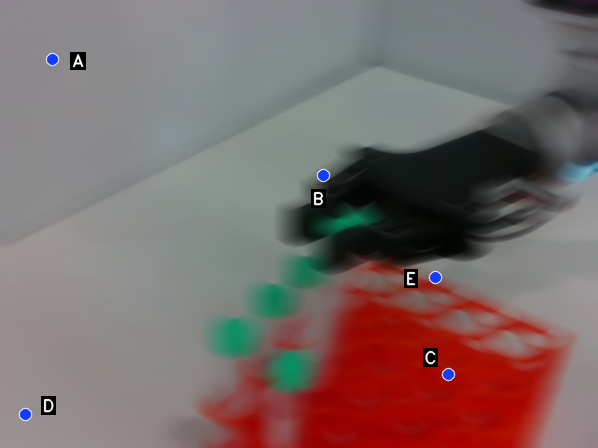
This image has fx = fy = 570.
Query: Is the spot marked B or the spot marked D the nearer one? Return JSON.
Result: {"result": "spot marked D"}
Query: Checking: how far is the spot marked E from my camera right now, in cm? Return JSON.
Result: {"result_cm": 55.7}
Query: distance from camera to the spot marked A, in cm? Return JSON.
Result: {"result_cm": 50.6}
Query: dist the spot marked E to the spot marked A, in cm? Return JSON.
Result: {"result_cm": 40.6}
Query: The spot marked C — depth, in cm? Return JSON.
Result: {"result_cm": 38.8}
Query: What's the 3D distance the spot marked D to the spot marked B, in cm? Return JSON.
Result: {"result_cm": 42.7}
